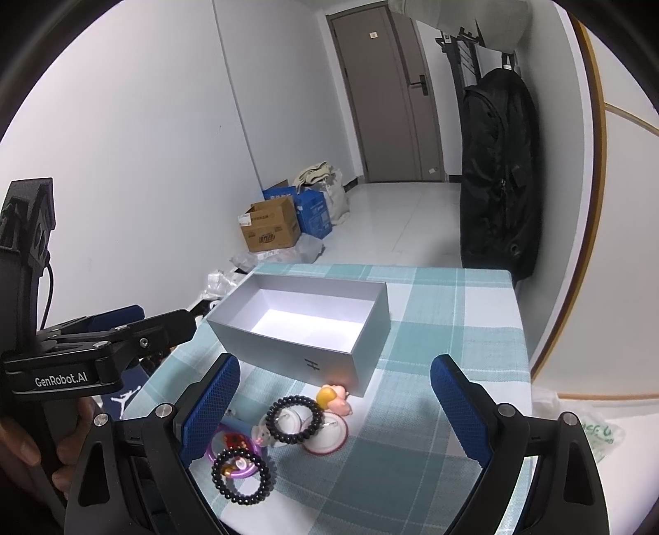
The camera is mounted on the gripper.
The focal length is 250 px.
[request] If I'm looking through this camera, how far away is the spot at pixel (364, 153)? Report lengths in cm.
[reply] The camera is 236.2 cm from the spot at pixel (364, 153).
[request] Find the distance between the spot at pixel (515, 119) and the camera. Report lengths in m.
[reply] 0.268 m.
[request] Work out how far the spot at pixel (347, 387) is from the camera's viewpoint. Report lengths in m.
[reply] Roughly 0.214 m from the viewpoint.
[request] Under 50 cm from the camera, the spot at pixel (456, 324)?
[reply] yes
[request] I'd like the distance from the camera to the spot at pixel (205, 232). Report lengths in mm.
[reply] It's about 1118 mm away.
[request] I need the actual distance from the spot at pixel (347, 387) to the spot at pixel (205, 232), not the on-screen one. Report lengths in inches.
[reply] approx 46.1 in
